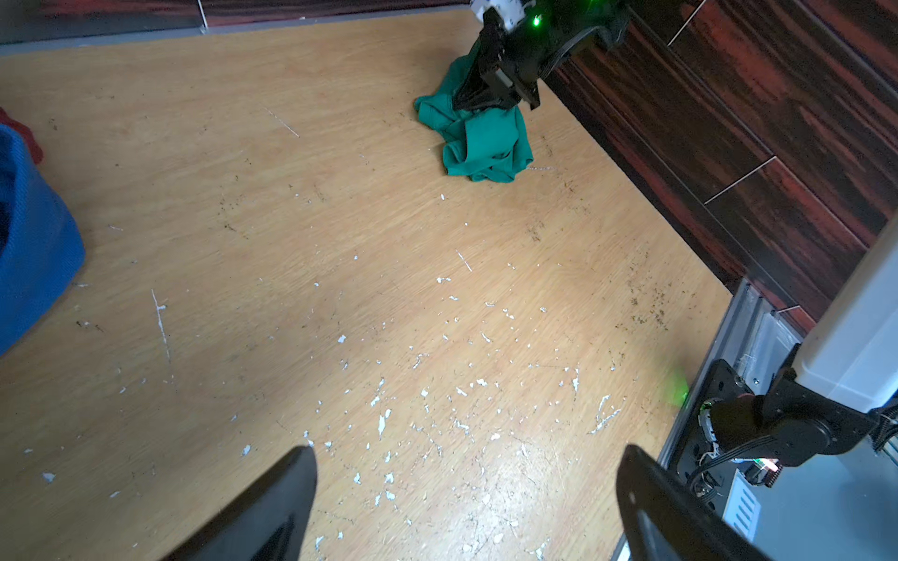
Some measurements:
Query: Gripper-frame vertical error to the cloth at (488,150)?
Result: Up: 4.4cm.
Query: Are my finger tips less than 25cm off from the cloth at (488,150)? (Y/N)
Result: N.
